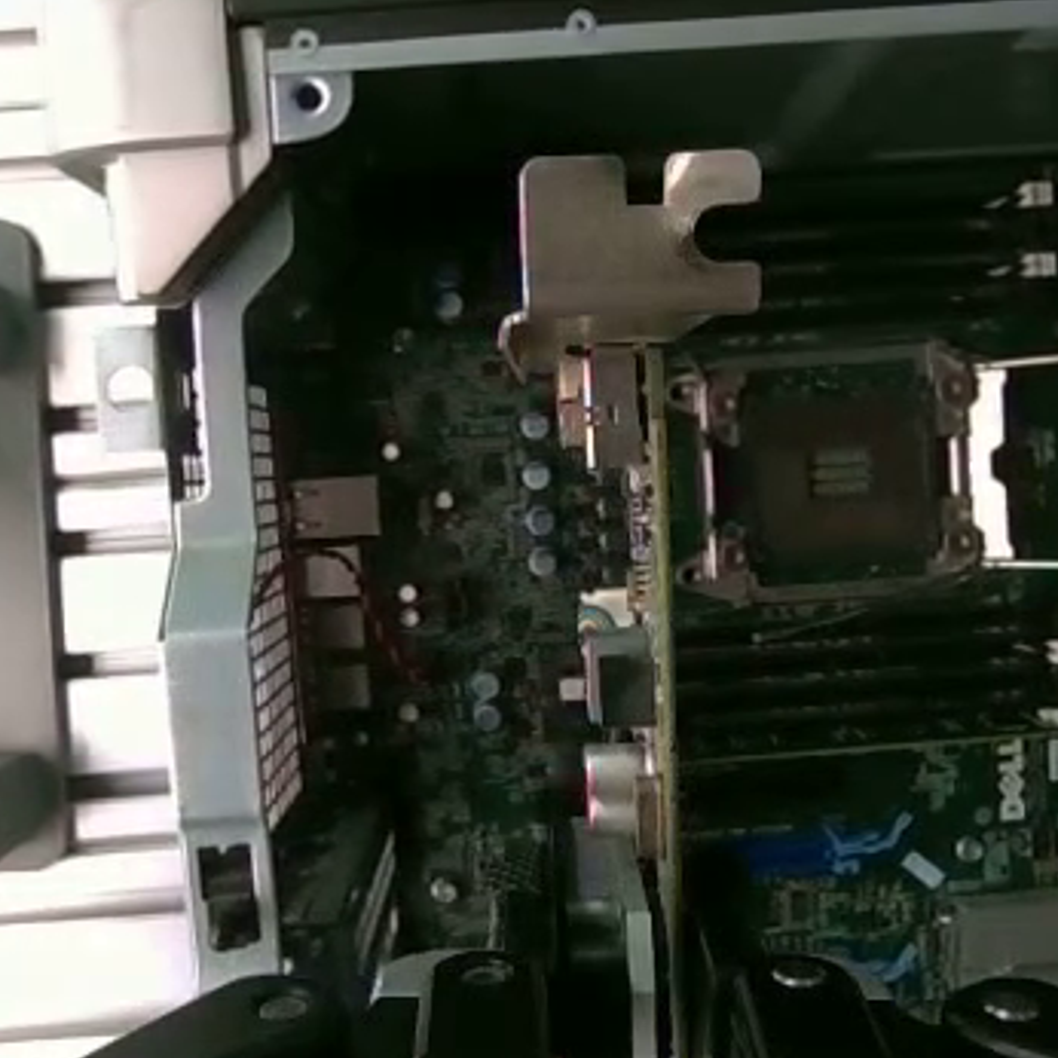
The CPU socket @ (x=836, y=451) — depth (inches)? 14.5 inches.
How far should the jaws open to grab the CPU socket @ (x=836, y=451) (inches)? 3.2 inches.
